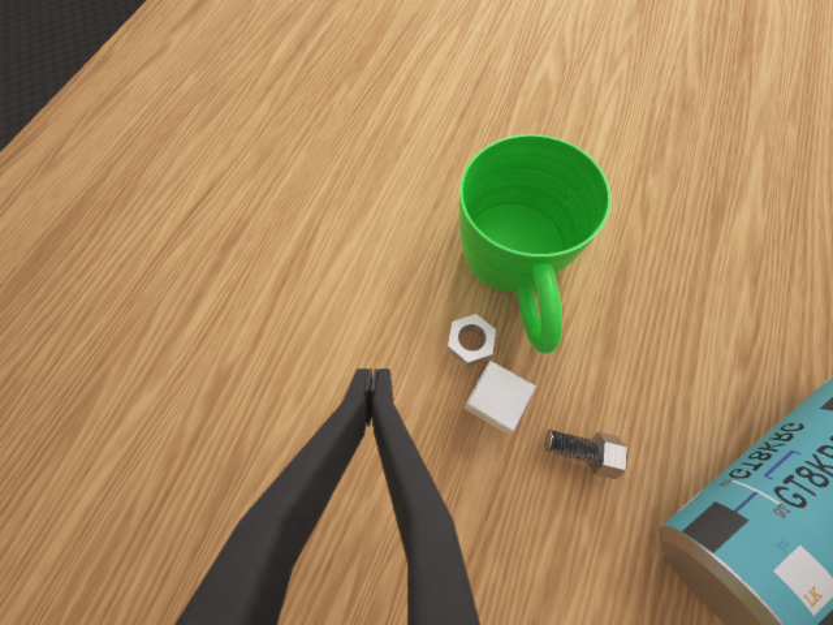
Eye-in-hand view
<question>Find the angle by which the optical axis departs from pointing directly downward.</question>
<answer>20 deg</answer>
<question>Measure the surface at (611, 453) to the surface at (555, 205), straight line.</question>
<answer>0.15 meters</answer>
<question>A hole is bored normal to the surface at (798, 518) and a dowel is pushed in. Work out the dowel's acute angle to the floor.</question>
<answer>59 deg</answer>
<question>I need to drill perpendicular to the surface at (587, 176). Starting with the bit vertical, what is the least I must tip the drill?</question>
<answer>89 deg</answer>
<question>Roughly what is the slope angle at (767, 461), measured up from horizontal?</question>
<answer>73 deg</answer>
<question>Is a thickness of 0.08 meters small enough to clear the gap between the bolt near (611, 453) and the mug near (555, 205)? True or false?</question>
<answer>false</answer>
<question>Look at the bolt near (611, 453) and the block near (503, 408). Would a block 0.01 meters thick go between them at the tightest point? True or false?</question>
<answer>true</answer>
